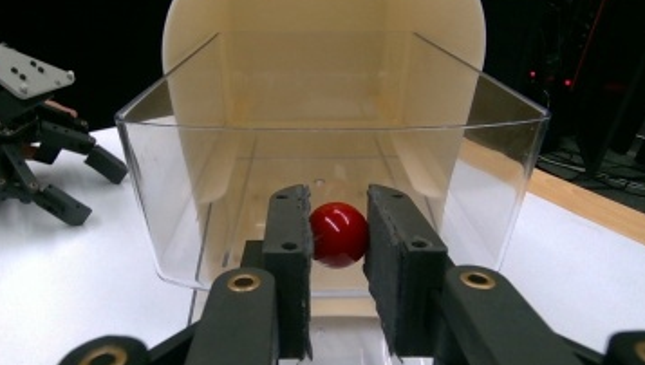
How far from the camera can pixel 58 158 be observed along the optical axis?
0.437 metres

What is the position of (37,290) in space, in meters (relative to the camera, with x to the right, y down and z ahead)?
(-0.207, 0.078, 0.271)

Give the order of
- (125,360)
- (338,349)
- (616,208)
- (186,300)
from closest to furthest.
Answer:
(125,360), (338,349), (186,300), (616,208)

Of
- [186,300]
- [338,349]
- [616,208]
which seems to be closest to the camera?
[338,349]

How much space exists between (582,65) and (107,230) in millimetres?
2162

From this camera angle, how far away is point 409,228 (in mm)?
81

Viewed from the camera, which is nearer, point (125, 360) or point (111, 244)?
point (125, 360)

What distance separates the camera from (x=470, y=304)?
6.3 centimetres

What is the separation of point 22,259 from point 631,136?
2403 millimetres

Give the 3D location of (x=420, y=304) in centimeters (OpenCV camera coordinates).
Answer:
(1.9, 2.3, 7.6)

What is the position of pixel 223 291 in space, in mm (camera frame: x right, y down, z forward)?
(-17, 18, 65)

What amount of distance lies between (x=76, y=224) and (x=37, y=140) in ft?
0.298

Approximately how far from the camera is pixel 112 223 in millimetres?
341

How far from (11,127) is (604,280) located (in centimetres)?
48.6

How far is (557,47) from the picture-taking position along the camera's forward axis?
184.7cm

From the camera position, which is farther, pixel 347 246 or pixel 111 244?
pixel 111 244

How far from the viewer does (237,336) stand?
55 millimetres

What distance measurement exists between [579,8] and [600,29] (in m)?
0.142

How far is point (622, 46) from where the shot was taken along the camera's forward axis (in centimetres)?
158.1

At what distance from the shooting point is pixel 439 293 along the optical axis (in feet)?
0.242

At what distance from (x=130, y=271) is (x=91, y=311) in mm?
40

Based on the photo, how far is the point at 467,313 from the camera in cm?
6.2

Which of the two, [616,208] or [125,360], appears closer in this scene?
[125,360]
